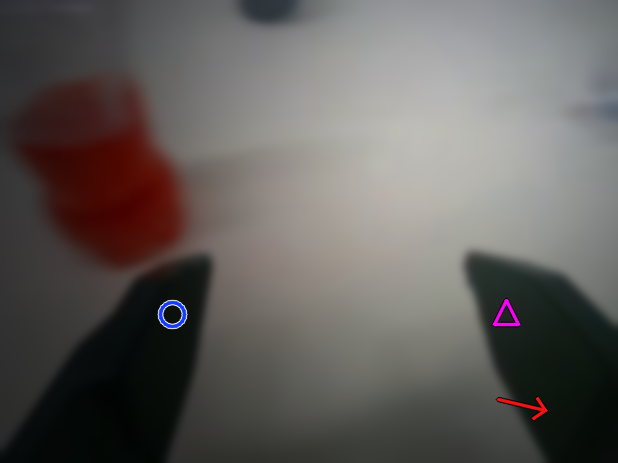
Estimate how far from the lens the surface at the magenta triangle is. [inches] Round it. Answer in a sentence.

In this image, the depth of the surface at the magenta triangle is roughly 3 inches.

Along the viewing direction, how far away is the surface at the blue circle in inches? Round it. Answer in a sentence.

The photo places the surface at the blue circle at a depth of 3 inches.

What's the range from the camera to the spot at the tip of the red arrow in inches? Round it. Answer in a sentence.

Seen from the camera, the spot at the tip of the red arrow lies at a depth of 3 inches.

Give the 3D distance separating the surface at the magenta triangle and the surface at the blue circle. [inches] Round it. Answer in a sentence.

The segment joining the surface at the magenta triangle and the surface at the blue circle has a length of 3 inches.

